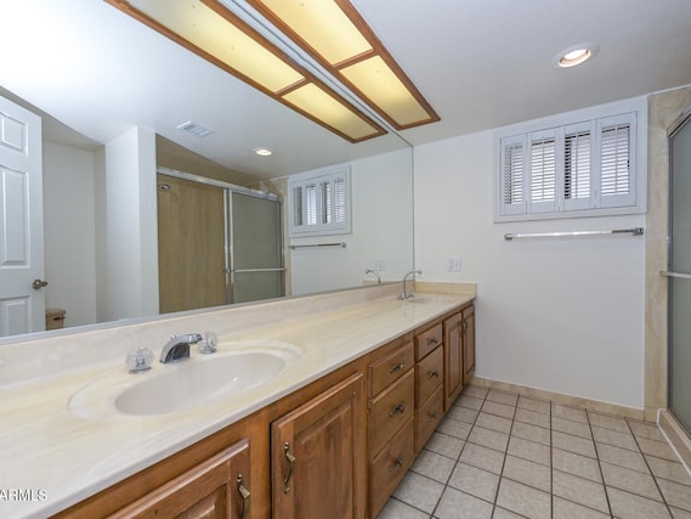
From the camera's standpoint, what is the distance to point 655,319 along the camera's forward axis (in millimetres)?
1915

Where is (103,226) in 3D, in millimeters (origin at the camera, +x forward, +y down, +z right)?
(988, -108, -795)

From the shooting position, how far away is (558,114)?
2.14m

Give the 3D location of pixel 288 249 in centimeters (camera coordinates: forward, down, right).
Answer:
(170, -6, -32)

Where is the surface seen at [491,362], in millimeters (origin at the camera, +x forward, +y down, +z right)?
(2451, 848, 1201)

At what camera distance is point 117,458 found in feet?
1.58

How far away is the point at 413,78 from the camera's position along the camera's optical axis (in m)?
1.72

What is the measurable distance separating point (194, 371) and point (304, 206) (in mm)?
1133

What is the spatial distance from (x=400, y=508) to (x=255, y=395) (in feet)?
3.57

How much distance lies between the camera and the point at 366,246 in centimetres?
227

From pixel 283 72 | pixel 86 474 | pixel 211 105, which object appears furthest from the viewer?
pixel 283 72

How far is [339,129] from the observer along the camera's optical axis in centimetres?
200

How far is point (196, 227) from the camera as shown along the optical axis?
1.28 m

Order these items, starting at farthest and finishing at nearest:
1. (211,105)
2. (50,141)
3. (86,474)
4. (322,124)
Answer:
1. (322,124)
2. (211,105)
3. (50,141)
4. (86,474)

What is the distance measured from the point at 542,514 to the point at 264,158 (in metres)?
2.09

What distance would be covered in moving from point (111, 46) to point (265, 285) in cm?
106

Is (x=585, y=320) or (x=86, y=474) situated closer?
(x=86, y=474)

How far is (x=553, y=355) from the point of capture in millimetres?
2213

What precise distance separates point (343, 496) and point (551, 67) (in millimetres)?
2232

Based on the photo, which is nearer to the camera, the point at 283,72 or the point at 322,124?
the point at 283,72

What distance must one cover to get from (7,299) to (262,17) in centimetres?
136

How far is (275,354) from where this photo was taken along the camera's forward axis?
1.06m

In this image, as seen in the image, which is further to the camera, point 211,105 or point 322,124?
point 322,124
